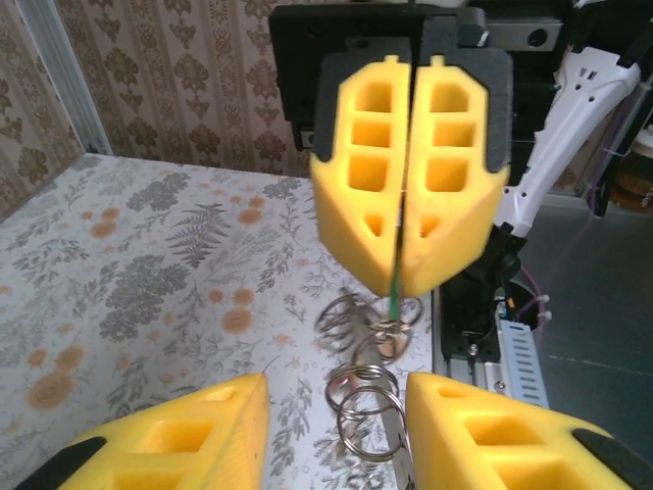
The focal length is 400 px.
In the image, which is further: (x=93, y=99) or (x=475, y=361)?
(x=93, y=99)

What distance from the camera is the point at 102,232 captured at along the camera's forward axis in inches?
25.46

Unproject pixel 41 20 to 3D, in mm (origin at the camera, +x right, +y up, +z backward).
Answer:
(-512, 399, -699)

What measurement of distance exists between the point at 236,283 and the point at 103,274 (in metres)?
0.20

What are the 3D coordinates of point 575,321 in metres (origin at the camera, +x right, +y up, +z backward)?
(0.337, -0.103, -0.539)

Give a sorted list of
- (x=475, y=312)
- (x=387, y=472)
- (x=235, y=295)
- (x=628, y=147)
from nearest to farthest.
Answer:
(x=387, y=472)
(x=475, y=312)
(x=235, y=295)
(x=628, y=147)

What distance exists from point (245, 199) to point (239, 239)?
106 mm

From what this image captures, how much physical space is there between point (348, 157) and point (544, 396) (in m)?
0.47

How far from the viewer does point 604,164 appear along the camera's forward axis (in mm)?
688

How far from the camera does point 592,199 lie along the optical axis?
2.351ft

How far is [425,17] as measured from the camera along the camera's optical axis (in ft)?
0.42

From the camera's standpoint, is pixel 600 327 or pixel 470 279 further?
pixel 600 327

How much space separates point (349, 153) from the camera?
109mm

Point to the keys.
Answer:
[390, 329]

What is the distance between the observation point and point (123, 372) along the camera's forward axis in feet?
1.53

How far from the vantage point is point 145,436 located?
0.07m

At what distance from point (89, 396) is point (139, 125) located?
593 mm

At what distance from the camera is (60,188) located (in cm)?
73.1
